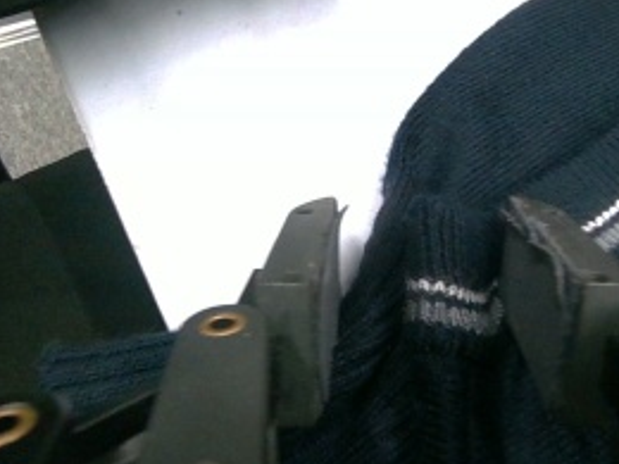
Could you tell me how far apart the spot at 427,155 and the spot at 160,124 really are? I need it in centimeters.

approx 6.6 centimeters

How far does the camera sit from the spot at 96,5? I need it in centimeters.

I'd say 14.5 centimeters.

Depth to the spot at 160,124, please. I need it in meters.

The camera is 0.133 meters from the spot at 160,124.

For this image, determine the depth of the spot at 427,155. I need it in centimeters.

That's 12.1 centimeters.

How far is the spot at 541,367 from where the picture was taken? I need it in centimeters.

Depth: 7.7 centimeters.

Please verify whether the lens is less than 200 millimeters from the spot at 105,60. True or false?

true

